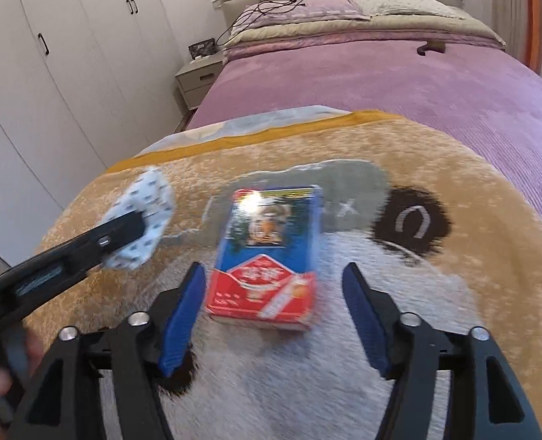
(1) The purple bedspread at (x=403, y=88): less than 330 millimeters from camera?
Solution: No.
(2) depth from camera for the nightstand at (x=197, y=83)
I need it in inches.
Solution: It's 67.4 inches away.
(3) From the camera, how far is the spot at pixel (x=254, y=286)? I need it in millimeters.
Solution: 136 millimeters, roughly.
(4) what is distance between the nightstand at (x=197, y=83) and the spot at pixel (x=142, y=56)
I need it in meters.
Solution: Just about 0.493 meters.
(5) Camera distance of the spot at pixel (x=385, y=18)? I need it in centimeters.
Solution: Roughly 95.5 centimeters from the viewpoint.
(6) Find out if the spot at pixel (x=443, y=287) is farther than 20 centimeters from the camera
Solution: No.
